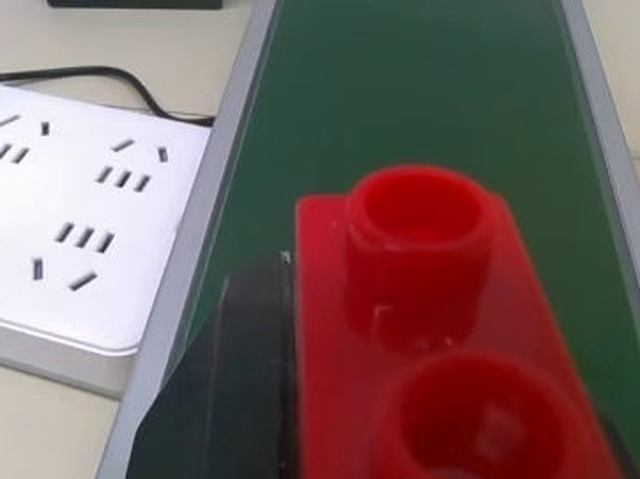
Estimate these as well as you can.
(1) Where in the image do you see the block, and how far from the camera (in centimetres)?
Solution: [465, 421], 6.4 cm
(2) Does the gap between the lens and the spot at pixel [563, 53] exceed 11 cm? (yes/no)
Solution: Yes.
(3) I'm trying to figure out if the spot at pixel [96, 372] or the spot at pixel [213, 218] is closer to the camera. Which?
Solution: spot at pixel [213, 218]
